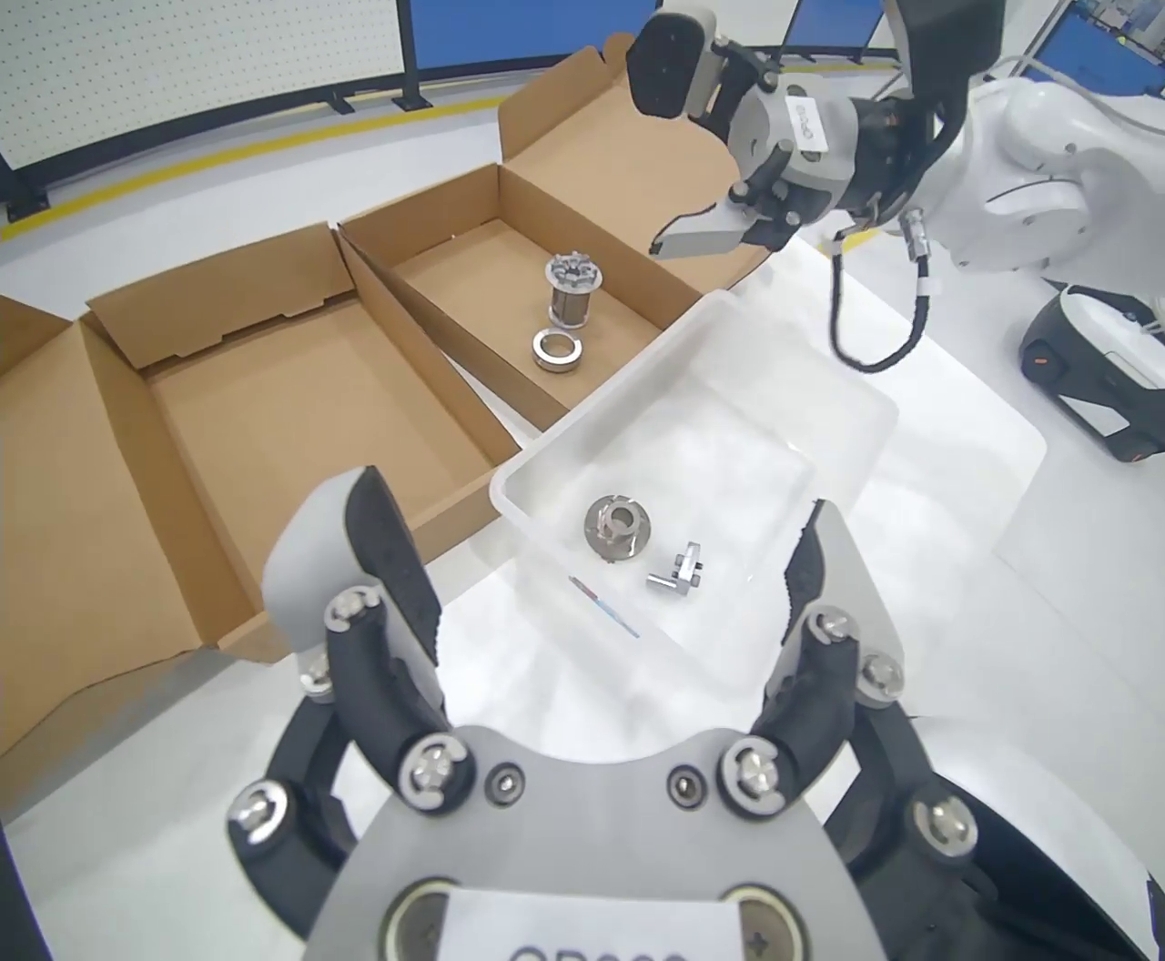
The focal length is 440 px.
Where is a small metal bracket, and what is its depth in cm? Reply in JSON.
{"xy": [677, 575], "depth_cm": 35.1}
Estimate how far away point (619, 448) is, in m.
0.41
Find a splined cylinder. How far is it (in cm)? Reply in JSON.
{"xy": [571, 290], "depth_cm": 42.8}
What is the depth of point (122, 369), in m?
0.33
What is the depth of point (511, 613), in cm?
33.0
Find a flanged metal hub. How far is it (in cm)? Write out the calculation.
Pixel: (620, 530)
Opposite edges: (588, 542), (645, 513)
Apparent size = √((645 − 588)² + (542 − 513)²) = 64 px
Real size ≈ 5.2 cm
Depth = focal length × real size ÷ apparent size = 440 × 5.2 ÷ 64 = 35.8 cm
